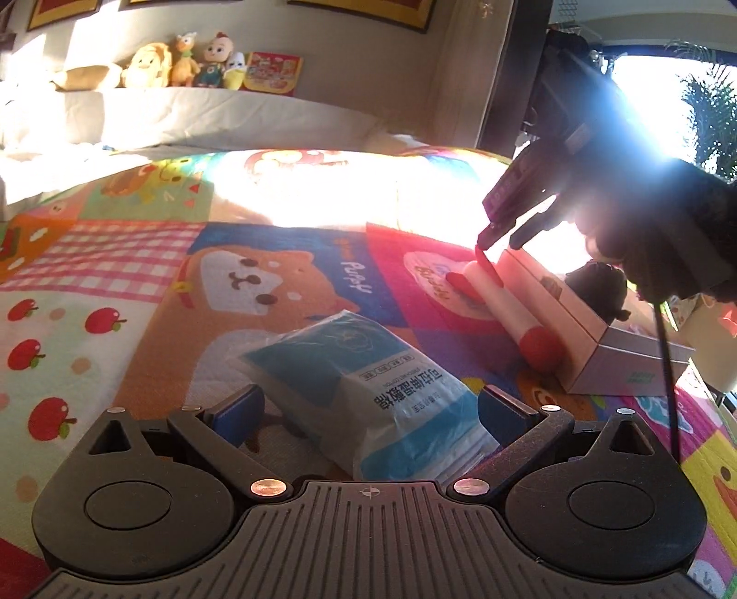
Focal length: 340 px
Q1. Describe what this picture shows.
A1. A gripper with two dark jaws faces a blue and white plastic-wrapped packet on a colourful cartoon-patterned surface, with another robot arm near an open box on the right and soft toys in the background.

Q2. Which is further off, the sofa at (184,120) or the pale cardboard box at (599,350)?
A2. the sofa

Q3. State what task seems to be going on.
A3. Picking up items, perhaps to put in the box

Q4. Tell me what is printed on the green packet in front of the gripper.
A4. The packet is blue and white; it has Chinese characters

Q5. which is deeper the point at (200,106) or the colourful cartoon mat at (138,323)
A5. the point at (200,106)

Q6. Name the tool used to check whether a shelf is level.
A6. A spirit level

